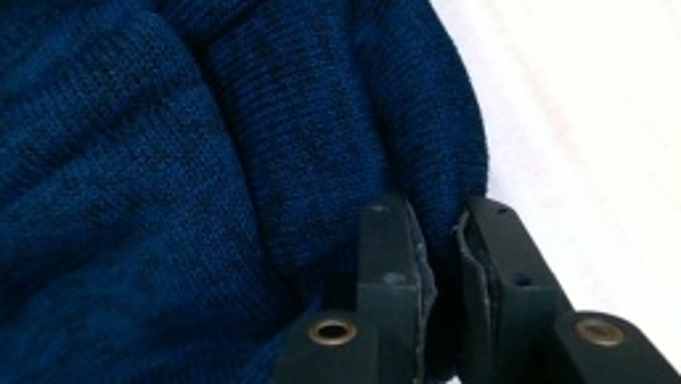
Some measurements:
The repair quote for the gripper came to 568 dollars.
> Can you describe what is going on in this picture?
A dark two-jawed gripper reaches in from the bottom of the view, with its jaws around the edge of a piece of blue knitted fabric. The fabric is bunched in soft folds and lies against a plain, pale background.
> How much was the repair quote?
568 dollars
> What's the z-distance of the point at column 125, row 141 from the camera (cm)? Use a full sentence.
From the viewpoint of this photo, the point at column 125, row 141 is 10 centimetres away.
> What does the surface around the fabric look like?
A plain white or very pale surface
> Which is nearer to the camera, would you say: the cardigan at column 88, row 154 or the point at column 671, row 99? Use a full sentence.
Of the cardigan at column 88, row 154 and the point at column 671, row 99, nearest the camera position is the cardigan.
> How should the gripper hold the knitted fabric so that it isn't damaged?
Grip a thick fold gently and lift slowly so the knit doesn't snag or stretch.
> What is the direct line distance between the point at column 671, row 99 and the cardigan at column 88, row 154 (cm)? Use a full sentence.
Between the point at column 671, row 99 and the cardigan at column 88, row 154, the distance is 21 centimetres.
